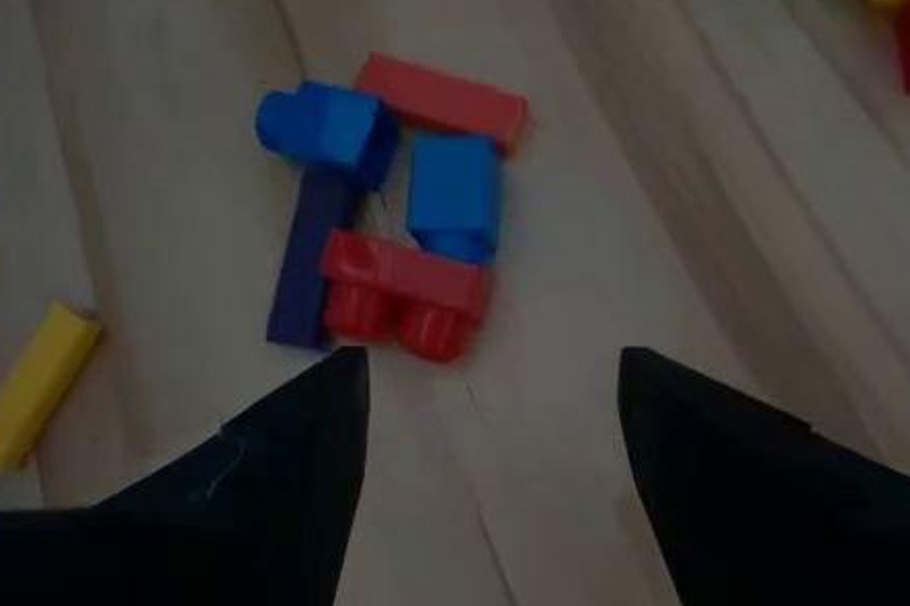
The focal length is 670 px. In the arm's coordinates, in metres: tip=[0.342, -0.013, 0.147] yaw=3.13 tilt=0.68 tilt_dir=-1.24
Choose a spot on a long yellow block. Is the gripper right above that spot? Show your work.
Long yellow block: at (5, 437)
Going straight down, the gripper lands at: (573, 419)
Gap right in the image: about -0.247 m
Gap up in the image: about -0.006 m
Image right, in the arm's axes = (cos(yaw), sin(yaw)) = (cos(3.13), sin(3.13)) = (-1.000, 0.012)
Image up, in the arm's axes = (-sin(yaw), cos(yaw)) = (-0.012, -1.000)
Move = gap right * image right + gap up * image up = -0.247 * (-1.000, 0.012) + (-0.006) * (-0.012, -1.000) = (0.247, 0.003) m
Target = tip + move = (0.342, -0.013) + (0.247, 0.003) = (0.589, -0.010) m
Distance to move = sqrt(0.247^2 + 0.003^2) = 0.247 m
Lined up (within 0.02 m)? 0.247 >= 0.02, so no
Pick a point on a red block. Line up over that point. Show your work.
Red block: at (437, 101)
Going straight down, the gripper lands at: (573, 419)
Gap right in the image: about -0.049 m
Gap up in the image: about 0.133 m
Image right, in the arm's axes = (cos(yaw), sin(yaw)) = (cos(3.13), sin(3.13)) = (-1.000, 0.012)
Image up, in the arm's axes = (-sin(yaw), cos(yaw)) = (-0.012, -1.000)
Move = gap right * image right + gap up * image up = -0.049 * (-1.000, 0.012) + 0.133 * (-0.012, -1.000) = (0.047, -0.134) m
Target = tip + move = (0.342, -0.013) + (0.047, -0.134) = (0.389, -0.147) m
Distance to move = sqrt(0.047^2 + (-0.134)^2) = 0.142 m
Lined up before the move (within 0.02 m)? 0.142 >= 0.02, so no
